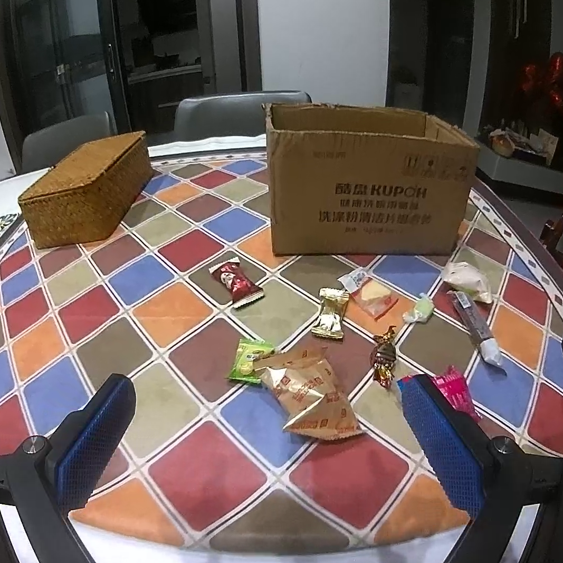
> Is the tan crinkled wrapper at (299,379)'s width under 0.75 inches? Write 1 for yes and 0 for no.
0
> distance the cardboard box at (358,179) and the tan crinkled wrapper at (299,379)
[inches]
8.0 inches
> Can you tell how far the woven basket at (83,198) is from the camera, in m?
0.386 meters
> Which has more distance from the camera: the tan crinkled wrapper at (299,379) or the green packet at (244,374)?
the green packet
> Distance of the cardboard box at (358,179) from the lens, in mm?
306 millimeters
